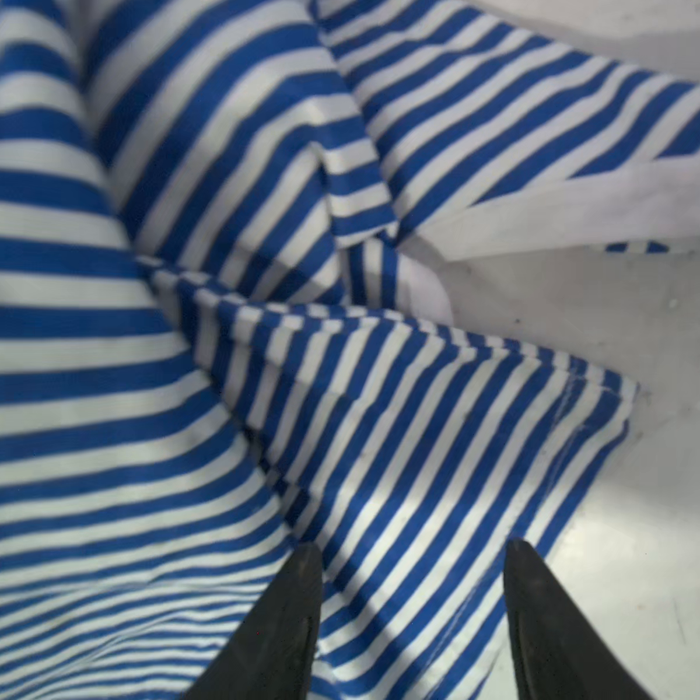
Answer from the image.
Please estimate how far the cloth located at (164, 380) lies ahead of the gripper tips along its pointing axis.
roughly 13 mm
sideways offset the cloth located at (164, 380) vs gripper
left 53 mm
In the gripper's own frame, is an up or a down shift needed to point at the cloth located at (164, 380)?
up
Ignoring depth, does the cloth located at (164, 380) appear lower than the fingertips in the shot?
no
